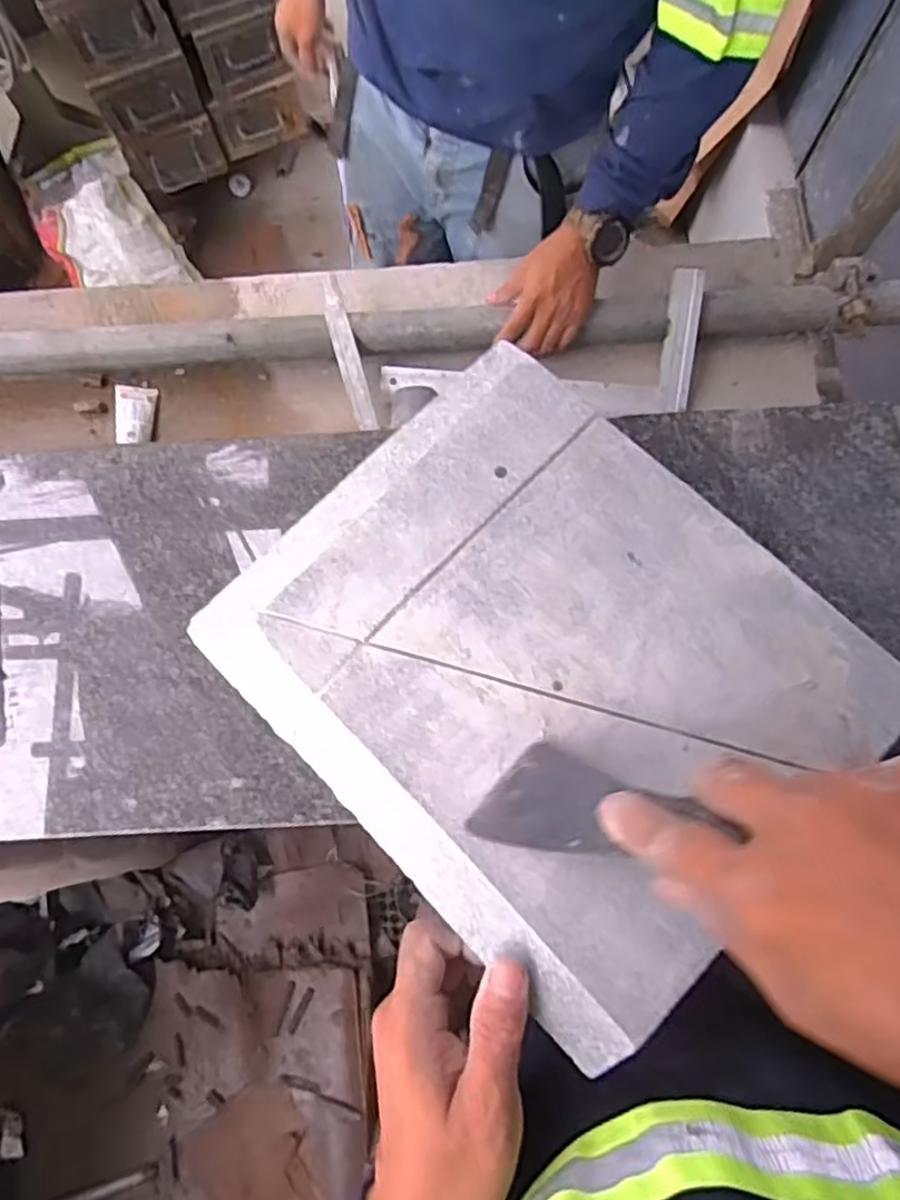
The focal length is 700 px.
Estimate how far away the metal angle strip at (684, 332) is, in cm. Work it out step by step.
Edges: (690, 268), (670, 413)
Real span: about 16.6 cm
Span in pixels = sqrt((690 - 670)^2 + (413 - 268)^2) = 146 px
Distance from the camera = focal length * real span / span in pixels = 700 * 16.6 / 146 = 79.6 cm
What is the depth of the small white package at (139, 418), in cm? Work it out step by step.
Edges: (136, 386), (136, 445)
Real span: about 6.9 cm
Span in pixels = 445 - 386 = 59 px
Distance from the camera = focal length * real span / span in pixels = 700 * 6.9 / 59 = 81.9 cm
